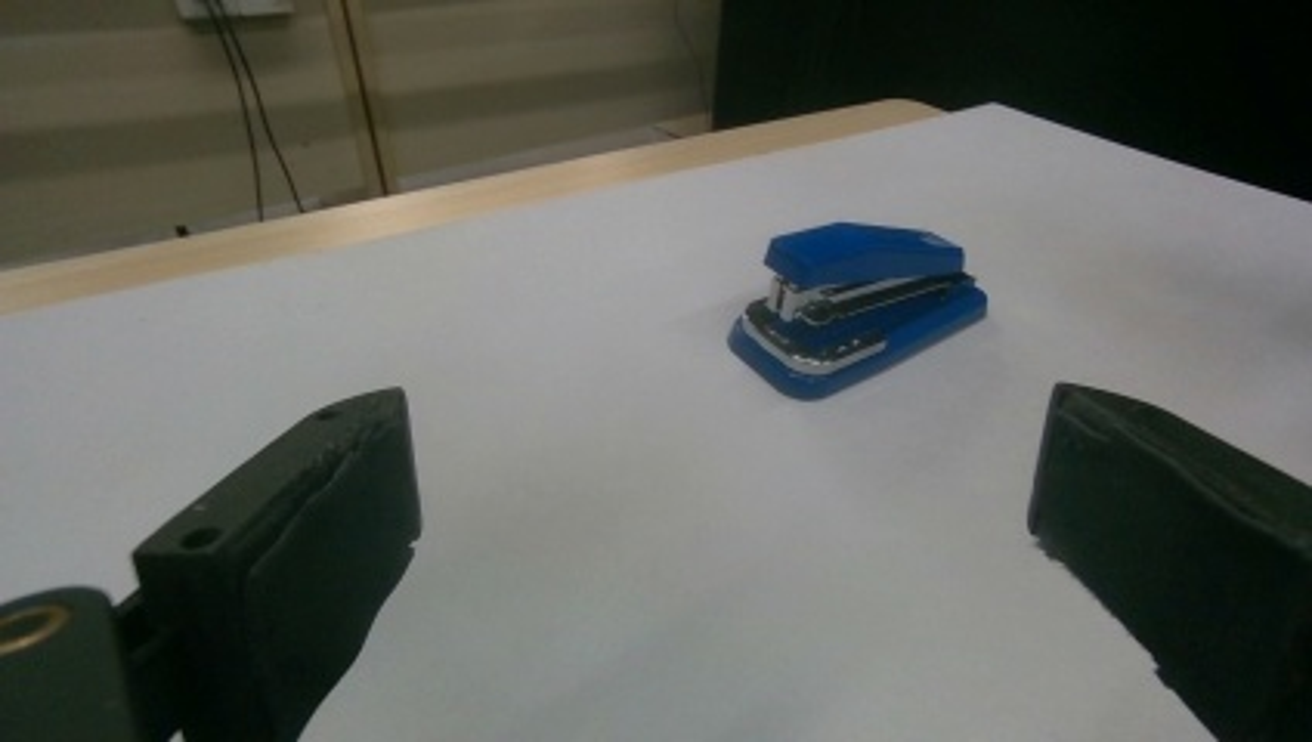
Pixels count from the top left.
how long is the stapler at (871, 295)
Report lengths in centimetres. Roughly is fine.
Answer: about 11 cm
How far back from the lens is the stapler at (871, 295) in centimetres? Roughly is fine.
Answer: about 30 cm
